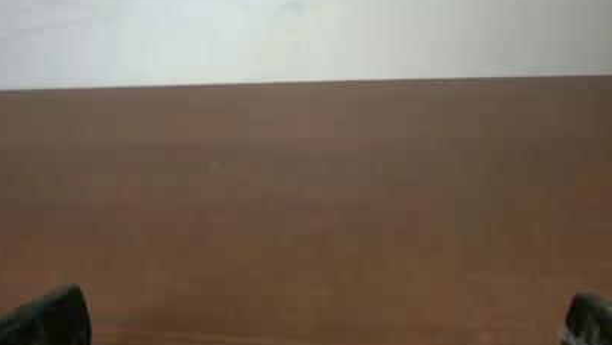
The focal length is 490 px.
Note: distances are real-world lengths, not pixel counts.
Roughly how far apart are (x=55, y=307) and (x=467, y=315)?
267 mm

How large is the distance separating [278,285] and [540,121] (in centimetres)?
33.2

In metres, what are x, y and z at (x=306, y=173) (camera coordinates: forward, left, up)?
(0.455, 0.000, 0.000)

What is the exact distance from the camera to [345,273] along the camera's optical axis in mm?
344

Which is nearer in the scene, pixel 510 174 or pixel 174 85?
pixel 510 174

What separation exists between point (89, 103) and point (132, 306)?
1.225ft

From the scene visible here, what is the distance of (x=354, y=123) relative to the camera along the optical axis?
0.527 meters

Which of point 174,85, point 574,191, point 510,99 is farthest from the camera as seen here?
point 174,85

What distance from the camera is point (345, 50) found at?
60.2 cm

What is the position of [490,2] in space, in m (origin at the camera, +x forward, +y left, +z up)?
(0.549, -0.215, 0.198)

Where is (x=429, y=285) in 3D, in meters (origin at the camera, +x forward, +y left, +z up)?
(0.328, -0.083, -0.075)

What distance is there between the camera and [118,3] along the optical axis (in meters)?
0.603

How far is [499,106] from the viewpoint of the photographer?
53.1 cm

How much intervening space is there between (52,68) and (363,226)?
20.01 inches

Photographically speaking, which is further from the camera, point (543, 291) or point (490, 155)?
point (490, 155)

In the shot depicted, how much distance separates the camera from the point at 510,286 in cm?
32.0

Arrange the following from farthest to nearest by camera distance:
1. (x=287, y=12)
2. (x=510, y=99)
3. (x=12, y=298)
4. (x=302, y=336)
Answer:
(x=287, y=12), (x=510, y=99), (x=12, y=298), (x=302, y=336)

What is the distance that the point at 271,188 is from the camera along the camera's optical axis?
0.438 metres

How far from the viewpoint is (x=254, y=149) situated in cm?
49.7

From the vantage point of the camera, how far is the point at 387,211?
397mm

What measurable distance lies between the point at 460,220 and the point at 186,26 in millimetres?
415

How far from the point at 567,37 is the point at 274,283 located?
46.3cm

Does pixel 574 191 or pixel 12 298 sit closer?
pixel 12 298
